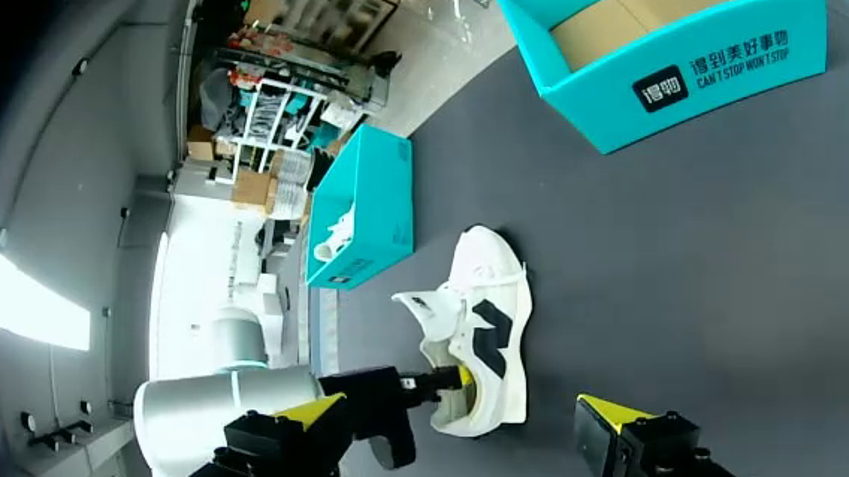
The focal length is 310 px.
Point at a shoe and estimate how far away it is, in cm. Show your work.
Pixel: (474, 317)
Endpoints: (453, 263), (501, 423)
Apparent size = √((501 − 453)² + (423 − 263)²) = 167 px
True size ≈ 22.9 cm
Depth = focal length × true size / apparent size = 310 × 22.9 / 167 = 42.5 cm
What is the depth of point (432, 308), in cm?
37.9
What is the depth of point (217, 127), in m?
2.506
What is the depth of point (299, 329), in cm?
142.6
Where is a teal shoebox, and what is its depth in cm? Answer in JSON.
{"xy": [670, 59], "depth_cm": 18.1}
